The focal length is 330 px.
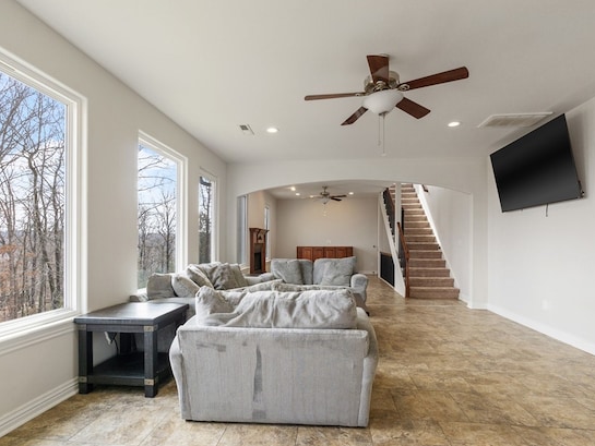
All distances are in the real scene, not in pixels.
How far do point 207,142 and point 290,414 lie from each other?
4096mm

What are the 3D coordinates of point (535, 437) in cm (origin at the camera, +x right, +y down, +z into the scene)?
(149, 135, 206)

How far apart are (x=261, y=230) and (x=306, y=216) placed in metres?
3.74

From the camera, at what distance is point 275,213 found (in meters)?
11.7

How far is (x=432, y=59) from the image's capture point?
8.78 ft

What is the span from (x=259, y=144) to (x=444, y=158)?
3.36 meters

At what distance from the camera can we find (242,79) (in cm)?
305

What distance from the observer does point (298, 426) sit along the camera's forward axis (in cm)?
211

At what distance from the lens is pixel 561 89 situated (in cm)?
331

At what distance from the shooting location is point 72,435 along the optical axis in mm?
2022

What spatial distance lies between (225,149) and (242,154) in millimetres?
362

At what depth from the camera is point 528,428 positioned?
7.09 feet

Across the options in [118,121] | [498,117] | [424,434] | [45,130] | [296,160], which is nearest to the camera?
[424,434]

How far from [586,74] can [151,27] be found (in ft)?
12.3

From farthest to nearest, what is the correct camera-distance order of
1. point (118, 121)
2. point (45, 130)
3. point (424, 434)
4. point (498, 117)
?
point (498, 117) → point (118, 121) → point (45, 130) → point (424, 434)

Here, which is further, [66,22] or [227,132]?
[227,132]

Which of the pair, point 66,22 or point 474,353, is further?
point 474,353

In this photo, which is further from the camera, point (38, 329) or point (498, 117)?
point (498, 117)

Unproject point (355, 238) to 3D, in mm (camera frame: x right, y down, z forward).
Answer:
(2059, 542, 11658)

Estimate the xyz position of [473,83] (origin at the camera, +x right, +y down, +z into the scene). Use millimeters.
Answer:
(1674, -1332, 3128)

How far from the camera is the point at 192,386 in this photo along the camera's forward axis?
6.90 ft

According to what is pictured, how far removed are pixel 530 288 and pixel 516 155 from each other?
1.91 metres

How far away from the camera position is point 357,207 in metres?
11.7
